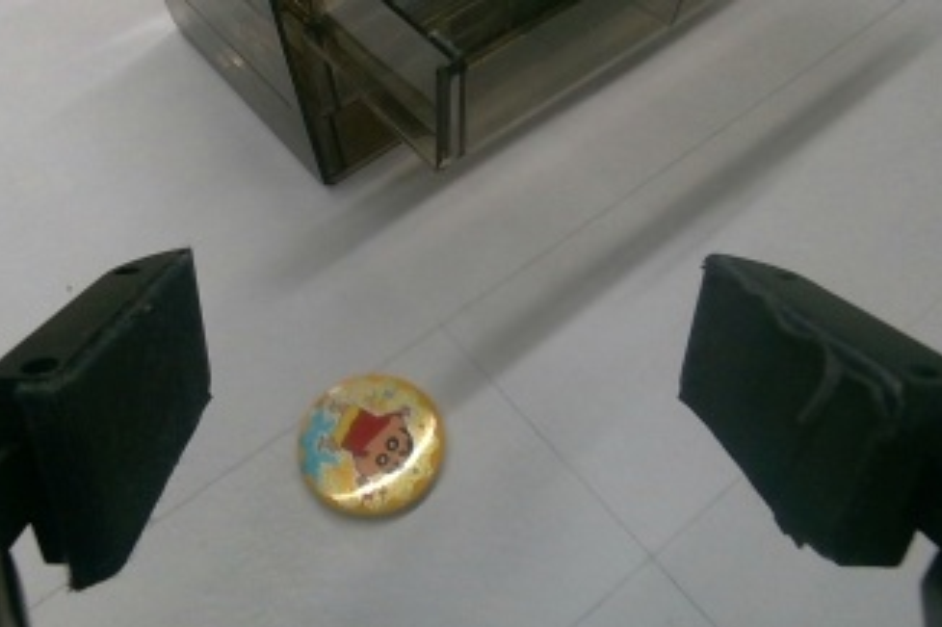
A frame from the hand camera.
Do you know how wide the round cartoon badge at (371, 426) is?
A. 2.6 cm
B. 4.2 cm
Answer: B
